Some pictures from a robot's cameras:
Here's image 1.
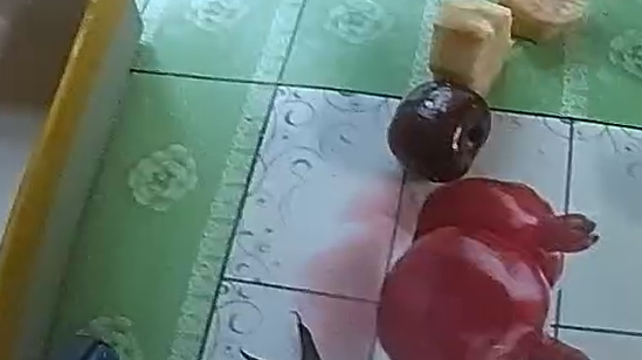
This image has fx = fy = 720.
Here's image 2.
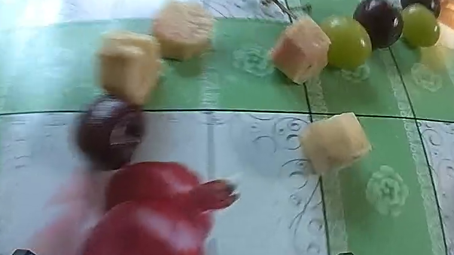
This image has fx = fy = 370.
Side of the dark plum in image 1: right.
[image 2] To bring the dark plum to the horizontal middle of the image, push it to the right.
